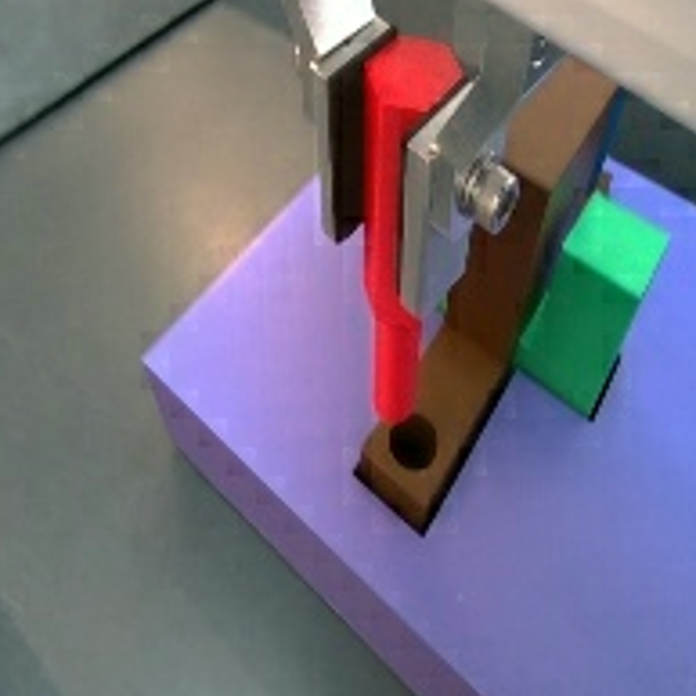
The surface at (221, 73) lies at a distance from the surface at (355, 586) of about 343 millimetres.
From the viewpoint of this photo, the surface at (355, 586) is 209 millimetres away.
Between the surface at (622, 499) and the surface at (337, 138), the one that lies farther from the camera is the surface at (622, 499).
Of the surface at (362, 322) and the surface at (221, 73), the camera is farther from the surface at (221, 73).
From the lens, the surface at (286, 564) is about 257 millimetres away.
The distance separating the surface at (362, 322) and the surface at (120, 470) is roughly 133 millimetres.
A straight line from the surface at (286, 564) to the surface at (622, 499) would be 144 millimetres long.
